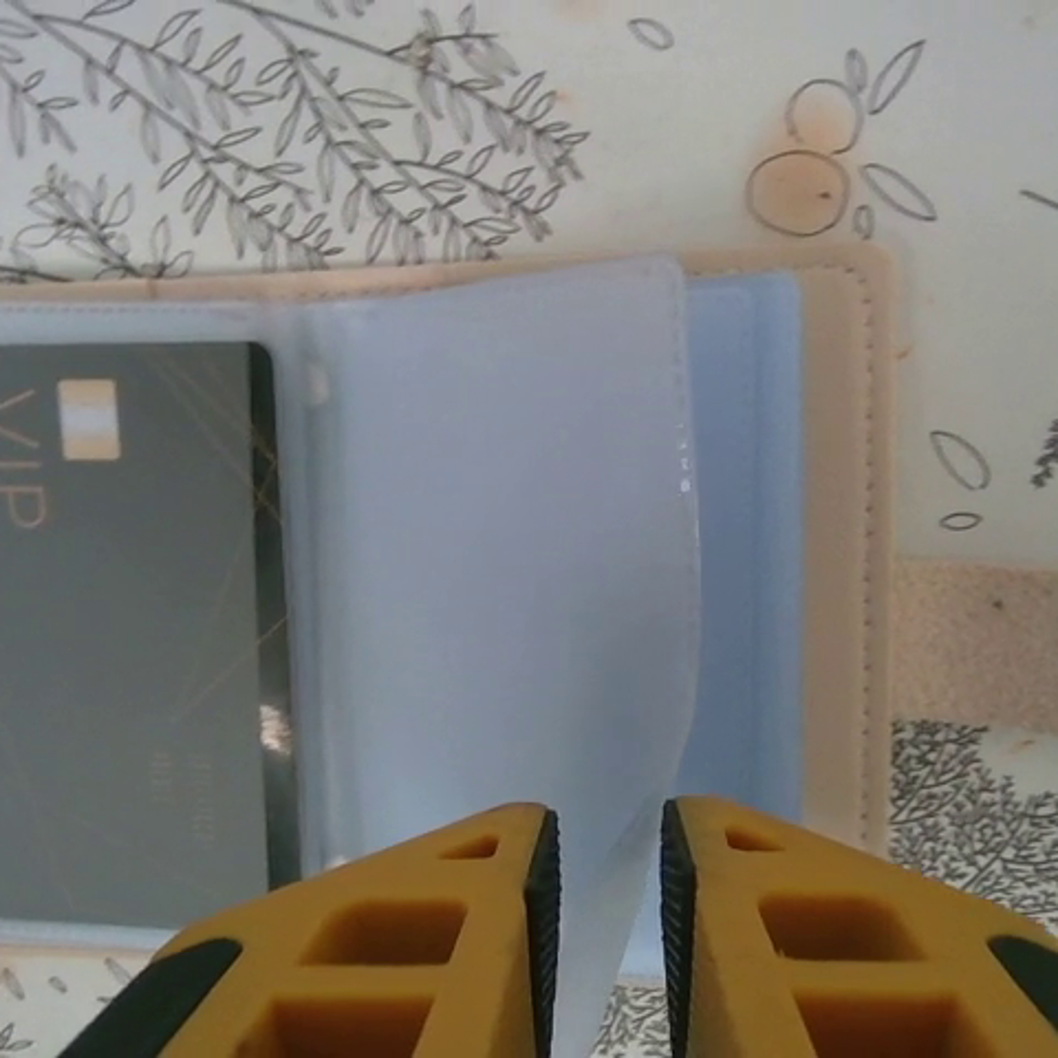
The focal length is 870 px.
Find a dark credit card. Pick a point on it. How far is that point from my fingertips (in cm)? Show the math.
Where the fingertips would meet: at (611, 843), depth ≈ 9.4 cm
Dark credit card: at (102, 483), depth ≈ 12.5 cm
Ahead = object depth − fingertip depth = 12.5 − 9.4 = 3.1 cm
Right of the fingertips ≈ -7.4 cm
Down from the fingertips ≈ -4.0 cm
Total distance = √(ahead² + right² + down²) = √(3.1² + (-7.4)² + (-4.0)²) = 9.0 cm
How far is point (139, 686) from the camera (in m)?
0.13
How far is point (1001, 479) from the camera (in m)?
0.12
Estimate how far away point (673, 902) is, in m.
0.08
